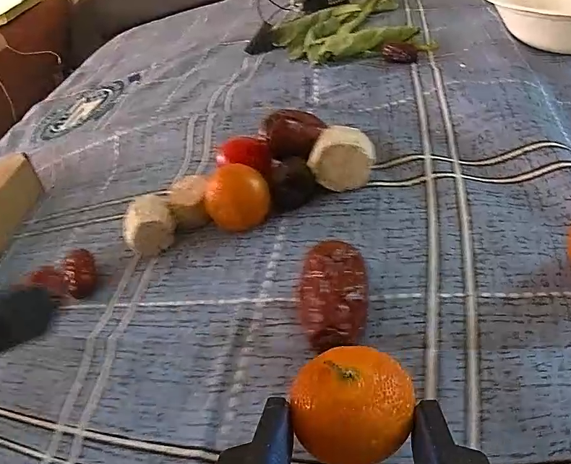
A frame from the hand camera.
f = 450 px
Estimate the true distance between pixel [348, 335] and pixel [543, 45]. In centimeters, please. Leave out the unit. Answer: 29.0
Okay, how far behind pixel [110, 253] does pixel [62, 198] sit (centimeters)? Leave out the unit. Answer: 7.8
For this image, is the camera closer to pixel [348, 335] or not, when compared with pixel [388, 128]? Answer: Yes
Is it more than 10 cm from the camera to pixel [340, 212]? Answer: Yes
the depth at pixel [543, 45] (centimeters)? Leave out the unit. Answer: 28.4
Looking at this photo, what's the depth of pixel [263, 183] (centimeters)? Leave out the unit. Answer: 21.6
